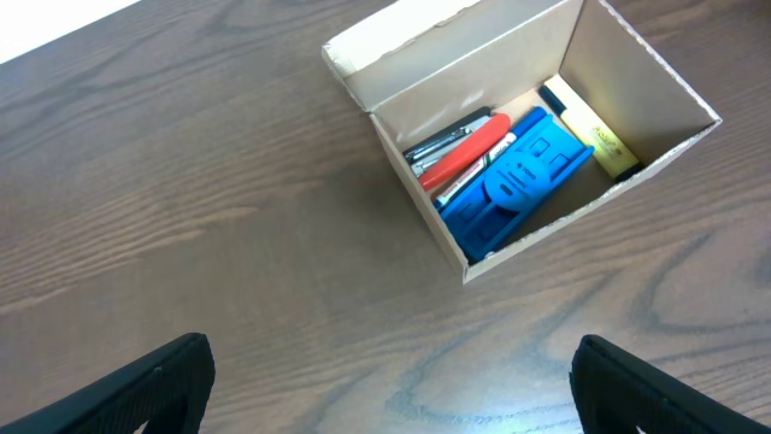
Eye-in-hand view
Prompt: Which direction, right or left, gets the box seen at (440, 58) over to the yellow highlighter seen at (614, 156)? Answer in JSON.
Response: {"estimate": "right"}

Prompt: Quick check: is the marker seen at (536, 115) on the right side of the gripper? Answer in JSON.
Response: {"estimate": true}

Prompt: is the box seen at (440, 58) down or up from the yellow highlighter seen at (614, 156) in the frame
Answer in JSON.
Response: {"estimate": "up"}

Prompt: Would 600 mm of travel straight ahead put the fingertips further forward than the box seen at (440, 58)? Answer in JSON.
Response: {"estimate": true}

